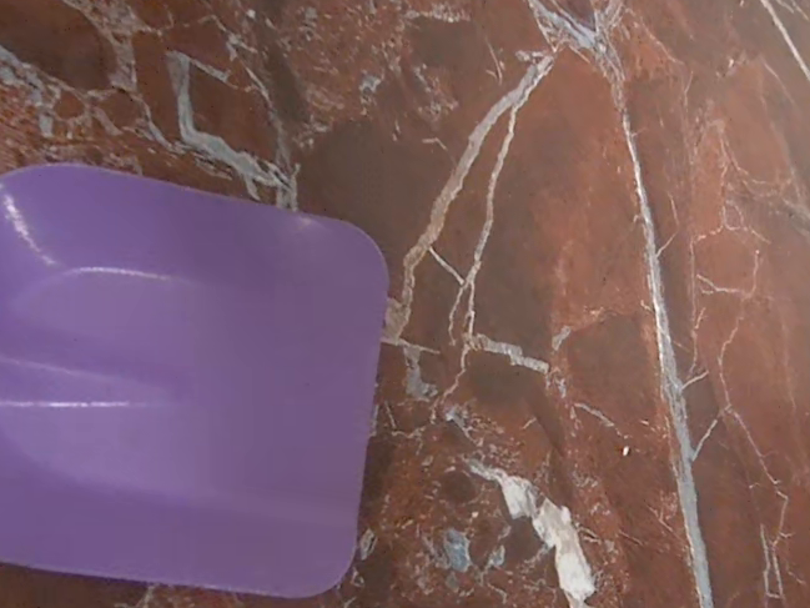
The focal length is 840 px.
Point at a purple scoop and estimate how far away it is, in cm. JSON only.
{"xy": [110, 356], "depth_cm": 16.3}
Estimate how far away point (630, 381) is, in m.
0.256
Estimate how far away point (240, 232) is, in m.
0.167
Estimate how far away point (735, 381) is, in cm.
28.7
